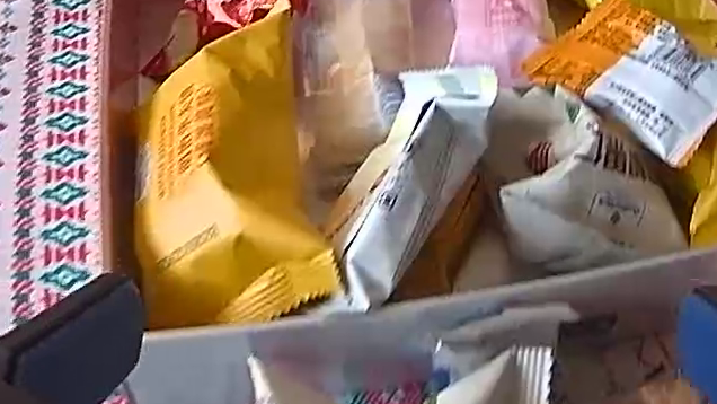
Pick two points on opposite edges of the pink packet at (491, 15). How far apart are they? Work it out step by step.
True span ≈ 3.6 cm
Edges: (453, 18), (548, 13)
Span in the image = √((548 - 453)² + (18 - 13)²) = 95 px
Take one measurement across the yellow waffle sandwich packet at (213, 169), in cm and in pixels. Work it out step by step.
True span ≈ 4.8 cm
Edges: (139, 183), (299, 154)
Span in the image = √((299 - 139)² + (183 - 154)²) = 163 px
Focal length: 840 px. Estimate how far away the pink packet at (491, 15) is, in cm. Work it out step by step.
Distance from the camera = focal length × true span / span in the image = 840 × 3.6 / 95 = 31.8 cm
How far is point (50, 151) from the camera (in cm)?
28.9
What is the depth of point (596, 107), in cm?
26.6
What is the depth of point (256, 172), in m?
0.228
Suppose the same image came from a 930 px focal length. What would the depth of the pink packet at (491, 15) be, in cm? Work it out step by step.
Distance from the camera = focal length × true span / span in the image = 930 × 3.6 / 95 = 35.2 cm
